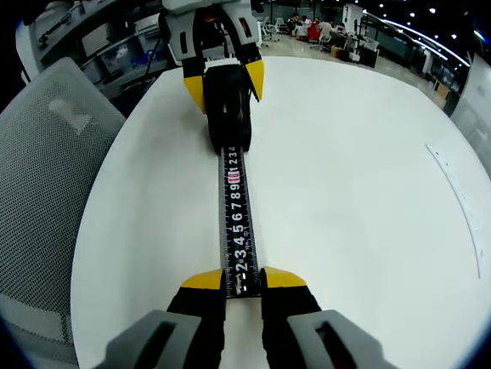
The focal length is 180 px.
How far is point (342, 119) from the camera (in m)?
0.24
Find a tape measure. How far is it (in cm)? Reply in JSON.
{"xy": [240, 268], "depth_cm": 11.4}
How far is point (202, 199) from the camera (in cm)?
16.7
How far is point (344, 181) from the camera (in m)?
0.17
